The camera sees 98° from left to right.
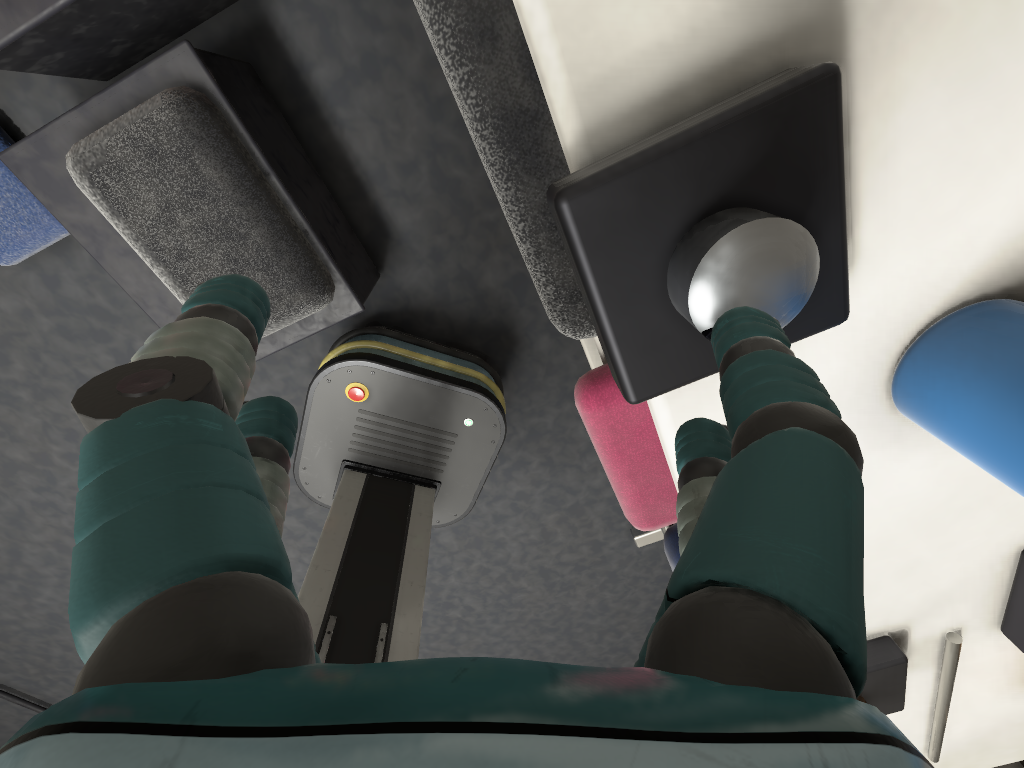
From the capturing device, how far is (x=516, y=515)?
1488 mm

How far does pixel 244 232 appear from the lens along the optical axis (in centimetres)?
71.8

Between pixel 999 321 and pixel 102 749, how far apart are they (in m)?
0.304

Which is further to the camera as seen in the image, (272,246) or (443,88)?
(443,88)

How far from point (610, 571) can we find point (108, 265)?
1677 millimetres

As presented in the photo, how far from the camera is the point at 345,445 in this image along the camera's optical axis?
989mm

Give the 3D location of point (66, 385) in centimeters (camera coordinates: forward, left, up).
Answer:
(113.0, 113.3, -0.4)

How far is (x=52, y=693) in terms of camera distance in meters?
1.805

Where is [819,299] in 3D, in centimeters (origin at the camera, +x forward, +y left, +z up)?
(18.0, -12.5, 3.4)

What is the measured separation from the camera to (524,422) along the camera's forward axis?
4.253ft

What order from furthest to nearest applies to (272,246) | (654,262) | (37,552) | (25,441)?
(37,552)
(25,441)
(272,246)
(654,262)

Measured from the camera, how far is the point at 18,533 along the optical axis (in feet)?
4.478

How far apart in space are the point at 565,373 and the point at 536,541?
67.6 centimetres

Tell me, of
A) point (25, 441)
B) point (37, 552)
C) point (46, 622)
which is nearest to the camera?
point (25, 441)

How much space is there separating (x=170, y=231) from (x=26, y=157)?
242 mm

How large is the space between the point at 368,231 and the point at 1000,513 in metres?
1.047

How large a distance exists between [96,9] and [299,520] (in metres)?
1.258

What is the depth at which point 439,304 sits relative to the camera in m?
1.096

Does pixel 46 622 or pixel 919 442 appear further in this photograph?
pixel 46 622

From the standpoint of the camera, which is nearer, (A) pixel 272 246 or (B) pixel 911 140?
(B) pixel 911 140

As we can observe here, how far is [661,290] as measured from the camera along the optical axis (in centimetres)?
17.3

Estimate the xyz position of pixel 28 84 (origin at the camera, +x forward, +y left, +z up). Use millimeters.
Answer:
(822, 894, 554)

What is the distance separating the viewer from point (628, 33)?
154 mm
